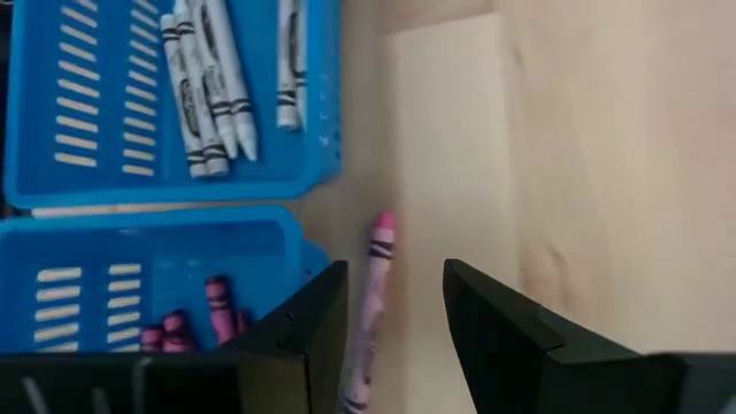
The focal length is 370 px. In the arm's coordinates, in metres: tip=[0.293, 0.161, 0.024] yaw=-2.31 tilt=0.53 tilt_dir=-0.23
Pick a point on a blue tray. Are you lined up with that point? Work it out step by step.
Blue tray: pixel (69, 115)
Going straight down, the gripper lands at: (417, 266)
Error right in the image ≈ -0.122 m
Error up in the image ≈ 0.057 m
Image right, in the arm's axes = (cos(yaw), sin(yaw)) = (cos(-2.31), sin(-2.31)) = (-0.674, -0.739)
Image up, in the arm's axes = (-sin(yaw), cos(yaw)) = (0.739, -0.674)
Move = error right * image right + error up * image up = -0.122 * (-0.674, -0.739) + 0.057 * (0.739, -0.674) = (0.124, 0.052) m
Target = tip + move = (0.293, 0.161) + (0.124, 0.052) = (0.417, 0.213) m
Distance to move = sqrt(0.124^2 + 0.052^2) = 0.134 m
Lined up (within 0.02 m)? 0.134 >= 0.02, so no
